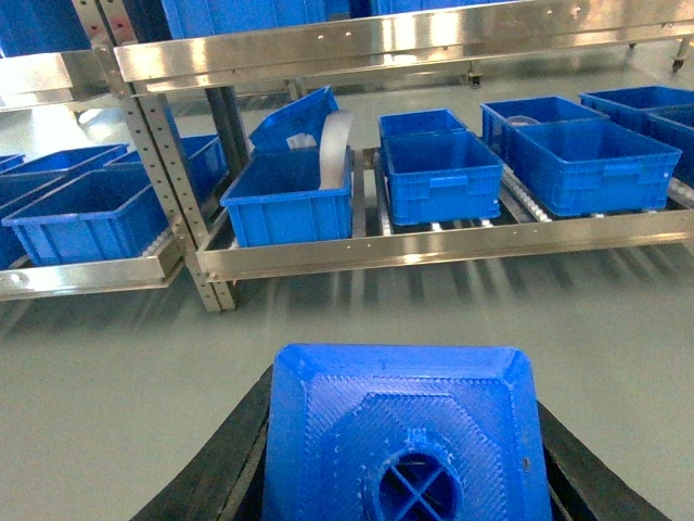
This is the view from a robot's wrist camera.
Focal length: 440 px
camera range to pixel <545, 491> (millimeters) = 63
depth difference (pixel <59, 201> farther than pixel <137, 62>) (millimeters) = 528
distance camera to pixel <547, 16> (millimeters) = 908
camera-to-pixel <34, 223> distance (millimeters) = 1258
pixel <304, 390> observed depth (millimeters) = 67
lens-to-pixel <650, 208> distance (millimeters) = 1279
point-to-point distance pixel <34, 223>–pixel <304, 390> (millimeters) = 1516
